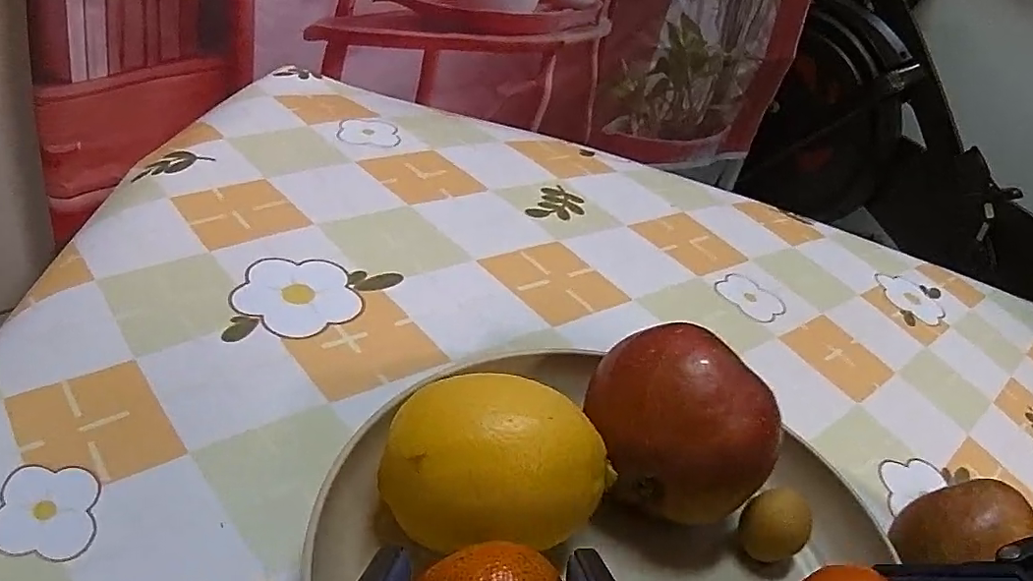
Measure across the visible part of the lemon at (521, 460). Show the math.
True size ≈ 6.3 cm
Opposite edges: (380, 464), (606, 459)
Size in the image = sqrt((606 - 380)^2 + (464 - 459)^2) = 226 px
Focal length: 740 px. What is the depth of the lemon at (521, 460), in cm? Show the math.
Depth = focal length * true size / size in the image = 740 * 6.3 / 226 = 20.6 cm
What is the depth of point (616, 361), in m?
0.233
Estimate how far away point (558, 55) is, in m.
0.897
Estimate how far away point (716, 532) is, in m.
0.245
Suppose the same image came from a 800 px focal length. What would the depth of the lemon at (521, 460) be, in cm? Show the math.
Depth = focal length * true size / size in the image = 800 * 6.3 / 226 = 22.3 cm
